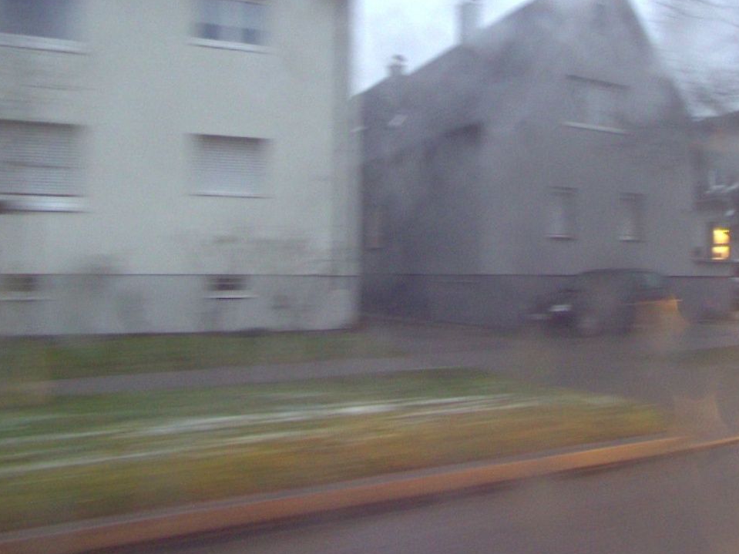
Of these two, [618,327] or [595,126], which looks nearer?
[618,327]

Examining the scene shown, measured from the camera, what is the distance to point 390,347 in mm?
12617

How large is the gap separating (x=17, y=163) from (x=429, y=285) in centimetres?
1409

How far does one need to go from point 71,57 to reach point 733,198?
85.6ft

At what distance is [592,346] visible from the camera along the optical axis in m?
13.1

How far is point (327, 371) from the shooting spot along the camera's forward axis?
9651 mm

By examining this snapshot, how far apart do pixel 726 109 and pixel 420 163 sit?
8.30 meters

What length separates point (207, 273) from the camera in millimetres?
14843

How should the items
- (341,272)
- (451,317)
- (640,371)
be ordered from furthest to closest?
(451,317)
(341,272)
(640,371)

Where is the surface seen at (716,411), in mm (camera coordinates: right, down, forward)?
(3657, 1360, 7810)

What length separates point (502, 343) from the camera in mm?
13149

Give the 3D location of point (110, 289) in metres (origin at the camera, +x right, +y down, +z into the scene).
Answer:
(-4.69, 0.21, 14.18)

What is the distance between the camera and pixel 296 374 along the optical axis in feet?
30.7

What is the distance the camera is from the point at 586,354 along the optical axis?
11.8m

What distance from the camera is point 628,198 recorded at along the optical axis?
1992 cm

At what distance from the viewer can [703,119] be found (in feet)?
52.1

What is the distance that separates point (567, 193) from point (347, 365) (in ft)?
34.9

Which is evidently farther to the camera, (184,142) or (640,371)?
(184,142)

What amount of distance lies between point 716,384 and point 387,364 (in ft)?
13.9

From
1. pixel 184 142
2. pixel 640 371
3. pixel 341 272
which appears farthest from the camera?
pixel 341 272

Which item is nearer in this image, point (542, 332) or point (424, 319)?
point (542, 332)

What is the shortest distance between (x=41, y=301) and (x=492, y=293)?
370 inches

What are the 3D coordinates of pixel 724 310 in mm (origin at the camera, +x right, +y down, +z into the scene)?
(10275, 939, 21310)
